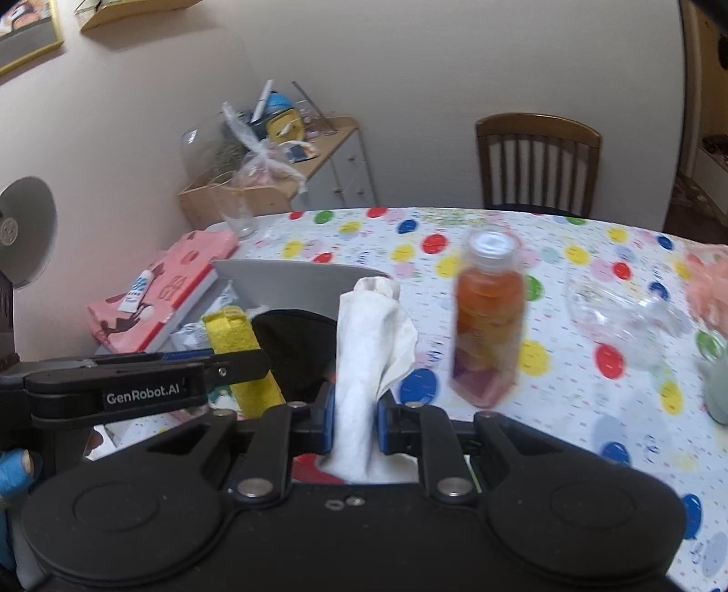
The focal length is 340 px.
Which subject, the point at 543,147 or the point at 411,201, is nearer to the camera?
the point at 543,147

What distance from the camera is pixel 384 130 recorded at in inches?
43.34

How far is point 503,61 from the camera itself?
788mm

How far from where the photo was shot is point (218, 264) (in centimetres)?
45.2

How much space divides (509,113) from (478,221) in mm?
658

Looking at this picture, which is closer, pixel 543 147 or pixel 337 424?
pixel 337 424

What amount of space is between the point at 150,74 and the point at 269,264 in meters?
0.761

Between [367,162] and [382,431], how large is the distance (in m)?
1.257

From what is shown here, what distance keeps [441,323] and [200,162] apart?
29.76 inches

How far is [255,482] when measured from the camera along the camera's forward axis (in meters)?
0.061

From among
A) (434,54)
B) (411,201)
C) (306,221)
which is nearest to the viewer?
(306,221)

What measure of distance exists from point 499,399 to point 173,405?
0.300 m

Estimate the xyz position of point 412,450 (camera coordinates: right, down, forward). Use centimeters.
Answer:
(1.8, 4.5, 10.2)

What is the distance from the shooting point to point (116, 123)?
57.5cm

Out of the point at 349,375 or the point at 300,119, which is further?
the point at 300,119

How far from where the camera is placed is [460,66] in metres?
0.850

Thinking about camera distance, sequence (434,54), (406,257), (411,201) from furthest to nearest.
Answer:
(411,201) > (434,54) > (406,257)

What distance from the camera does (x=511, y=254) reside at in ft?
0.712

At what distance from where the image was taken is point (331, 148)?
937mm

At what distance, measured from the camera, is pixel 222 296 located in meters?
0.435

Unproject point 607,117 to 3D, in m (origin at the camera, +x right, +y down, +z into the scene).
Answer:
(0.848, -0.651, 0.771)

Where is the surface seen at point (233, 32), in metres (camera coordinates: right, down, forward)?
(-0.449, -1.009, 0.860)

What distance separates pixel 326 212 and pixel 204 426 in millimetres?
645
